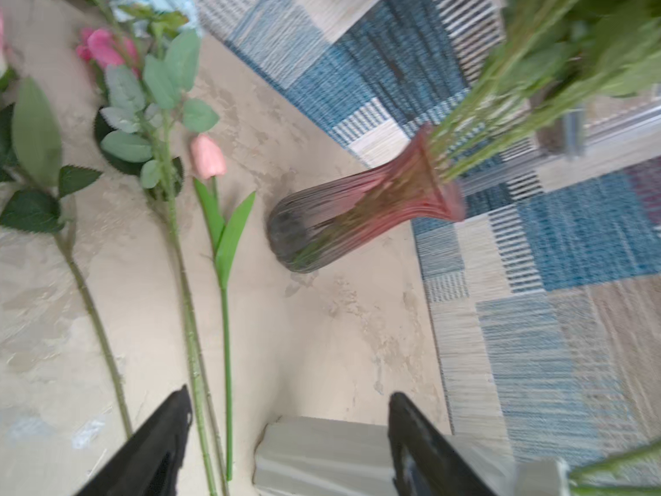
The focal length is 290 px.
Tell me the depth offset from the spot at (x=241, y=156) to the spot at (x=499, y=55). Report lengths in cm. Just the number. -11.7
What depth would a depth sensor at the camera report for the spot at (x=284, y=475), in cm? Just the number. 25.5
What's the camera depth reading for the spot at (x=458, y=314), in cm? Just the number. 80.8
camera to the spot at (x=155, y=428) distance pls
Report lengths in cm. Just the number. 7.2
